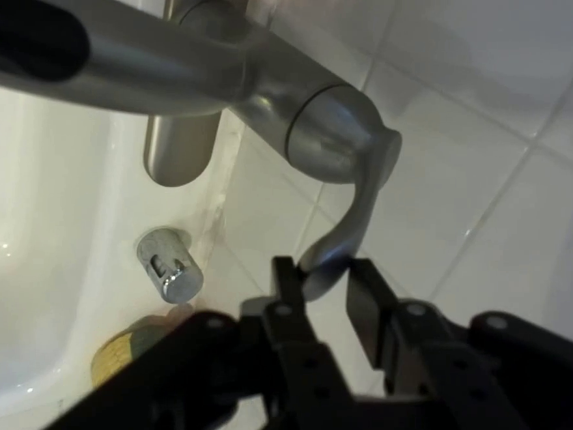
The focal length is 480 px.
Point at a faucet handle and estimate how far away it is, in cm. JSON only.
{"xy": [364, 202], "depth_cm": 19.3}
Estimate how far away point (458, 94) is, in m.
0.25
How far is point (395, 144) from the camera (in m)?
0.23
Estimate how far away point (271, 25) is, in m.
0.37
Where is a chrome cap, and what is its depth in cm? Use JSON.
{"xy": [170, 266], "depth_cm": 42.7}
